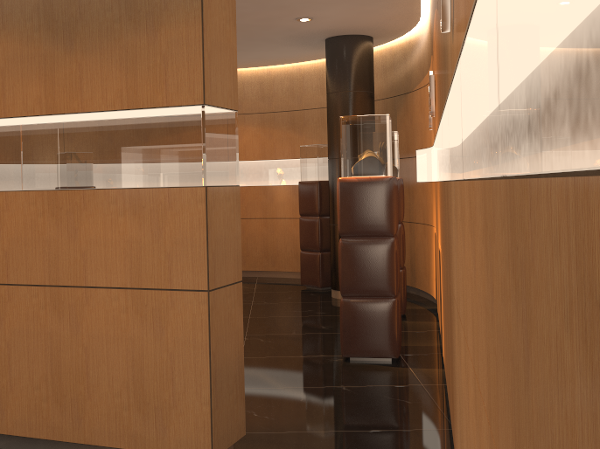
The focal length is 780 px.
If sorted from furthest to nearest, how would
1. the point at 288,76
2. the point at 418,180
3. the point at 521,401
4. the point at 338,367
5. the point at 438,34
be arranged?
the point at 288,76, the point at 418,180, the point at 338,367, the point at 438,34, the point at 521,401

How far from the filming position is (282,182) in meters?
12.1

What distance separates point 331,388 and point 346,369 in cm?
58

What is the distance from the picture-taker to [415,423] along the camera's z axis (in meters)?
4.75

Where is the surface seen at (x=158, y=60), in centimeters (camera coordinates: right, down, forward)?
(-71, -83, 385)

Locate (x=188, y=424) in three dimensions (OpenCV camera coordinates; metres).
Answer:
(-0.56, 0.99, 3.90)

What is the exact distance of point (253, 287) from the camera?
36.3 ft

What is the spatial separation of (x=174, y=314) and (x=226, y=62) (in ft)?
4.34

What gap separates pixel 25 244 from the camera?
4.18 meters

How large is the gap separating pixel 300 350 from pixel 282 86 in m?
6.09

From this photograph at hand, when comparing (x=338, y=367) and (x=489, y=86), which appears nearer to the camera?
(x=489, y=86)

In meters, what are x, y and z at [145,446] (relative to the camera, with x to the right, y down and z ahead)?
(-0.79, 1.13, 3.99)

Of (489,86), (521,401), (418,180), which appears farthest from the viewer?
(418,180)

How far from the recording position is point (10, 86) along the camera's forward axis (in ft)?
13.7

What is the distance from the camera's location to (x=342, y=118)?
6.31 m

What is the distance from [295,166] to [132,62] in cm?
809

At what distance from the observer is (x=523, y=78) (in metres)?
1.00

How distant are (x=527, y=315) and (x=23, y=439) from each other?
3.94m

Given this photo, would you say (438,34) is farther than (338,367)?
No

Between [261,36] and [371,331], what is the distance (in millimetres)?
4647

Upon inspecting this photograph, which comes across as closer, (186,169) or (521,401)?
(521,401)

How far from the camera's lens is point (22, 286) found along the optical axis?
13.8 ft

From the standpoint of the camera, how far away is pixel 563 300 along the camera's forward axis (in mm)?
732
